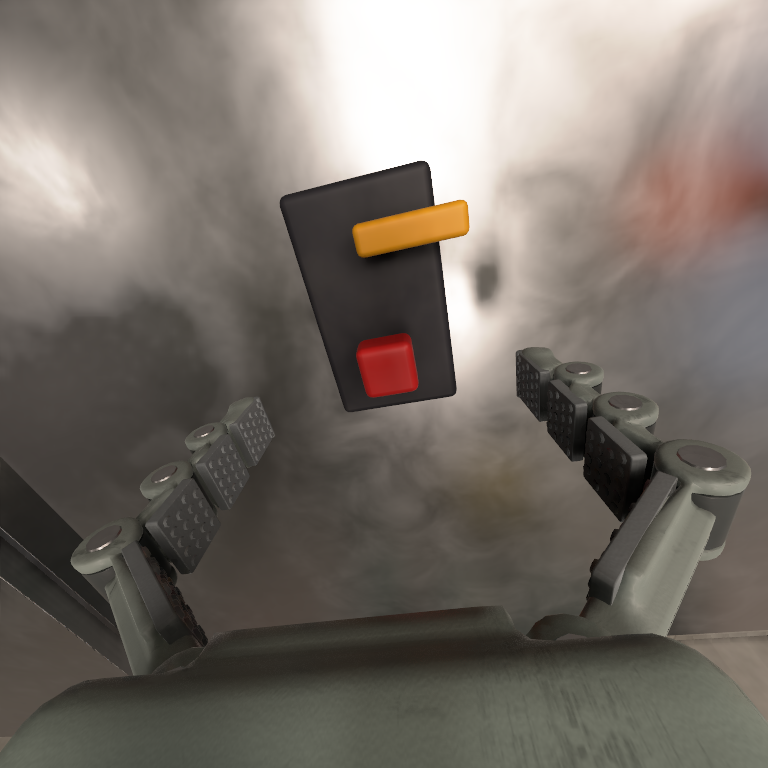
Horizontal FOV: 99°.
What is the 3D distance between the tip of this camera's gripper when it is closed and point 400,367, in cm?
1.7

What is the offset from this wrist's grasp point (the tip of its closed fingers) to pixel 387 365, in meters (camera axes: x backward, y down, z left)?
(-0.007, -0.014, 0.000)

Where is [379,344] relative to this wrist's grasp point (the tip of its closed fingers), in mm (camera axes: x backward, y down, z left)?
(-7, -24, 4)

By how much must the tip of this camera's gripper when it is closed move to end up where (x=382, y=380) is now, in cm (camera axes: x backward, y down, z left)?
(-1.1, -0.7, 0.2)

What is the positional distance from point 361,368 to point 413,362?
26 mm

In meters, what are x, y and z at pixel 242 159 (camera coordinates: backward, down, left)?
(-0.167, -0.116, 0.073)

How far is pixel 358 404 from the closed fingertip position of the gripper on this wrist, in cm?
4.9

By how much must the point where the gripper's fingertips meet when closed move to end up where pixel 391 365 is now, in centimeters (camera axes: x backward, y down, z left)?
(-0.7, -1.4, -0.2)

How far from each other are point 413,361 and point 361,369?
0.026 m

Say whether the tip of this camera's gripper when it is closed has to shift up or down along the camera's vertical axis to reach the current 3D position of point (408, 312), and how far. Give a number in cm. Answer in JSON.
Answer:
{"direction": "up", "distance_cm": 4.2}

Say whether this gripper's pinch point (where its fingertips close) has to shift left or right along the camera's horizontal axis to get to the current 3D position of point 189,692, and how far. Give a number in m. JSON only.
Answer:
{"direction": "left", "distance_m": 0.024}

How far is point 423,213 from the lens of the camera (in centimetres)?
13.4

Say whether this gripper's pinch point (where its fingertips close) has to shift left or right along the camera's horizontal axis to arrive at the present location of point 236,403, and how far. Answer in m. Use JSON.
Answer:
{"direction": "left", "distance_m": 0.068}

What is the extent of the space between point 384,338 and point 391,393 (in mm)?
28

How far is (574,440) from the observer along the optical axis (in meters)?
0.101

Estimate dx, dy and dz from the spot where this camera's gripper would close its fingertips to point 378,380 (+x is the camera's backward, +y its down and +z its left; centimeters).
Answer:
(-1.2, -0.7, 0.4)

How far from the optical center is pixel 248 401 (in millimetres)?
145

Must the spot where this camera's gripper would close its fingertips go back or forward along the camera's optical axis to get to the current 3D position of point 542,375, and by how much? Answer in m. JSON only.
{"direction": "back", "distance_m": 0.032}

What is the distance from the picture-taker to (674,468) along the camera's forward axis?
6.8cm

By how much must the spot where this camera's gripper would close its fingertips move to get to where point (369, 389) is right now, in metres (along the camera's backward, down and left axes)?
(-0.014, -0.002, 0.009)
